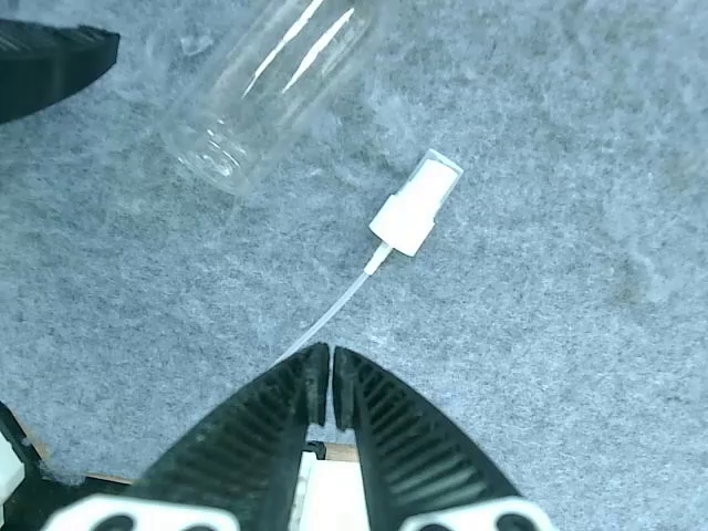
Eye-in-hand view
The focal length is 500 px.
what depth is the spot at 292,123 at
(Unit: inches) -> Around 8.1 inches.
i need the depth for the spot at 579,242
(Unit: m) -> Around 0.220 meters.
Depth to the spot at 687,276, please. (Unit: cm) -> Around 22.4 centimeters.
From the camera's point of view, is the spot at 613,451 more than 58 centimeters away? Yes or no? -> No.
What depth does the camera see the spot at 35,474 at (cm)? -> Around 26.7 centimeters.
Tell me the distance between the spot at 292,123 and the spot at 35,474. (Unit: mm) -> Around 233 millimeters.
